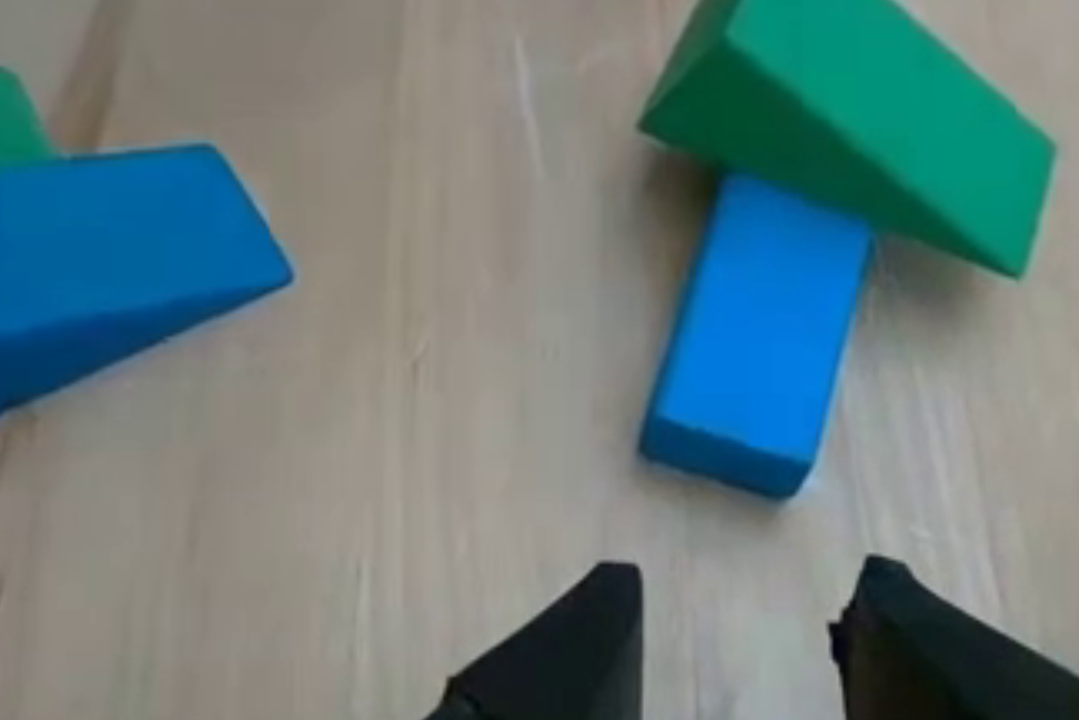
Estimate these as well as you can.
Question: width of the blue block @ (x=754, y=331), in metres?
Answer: 0.024 m

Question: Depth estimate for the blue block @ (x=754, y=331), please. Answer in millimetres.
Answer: 158 mm

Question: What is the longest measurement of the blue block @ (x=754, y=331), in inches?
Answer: 1.8 in

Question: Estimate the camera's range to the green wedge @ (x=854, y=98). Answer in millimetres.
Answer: 157 mm

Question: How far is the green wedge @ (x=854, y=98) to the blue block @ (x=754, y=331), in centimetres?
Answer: 3.7 cm

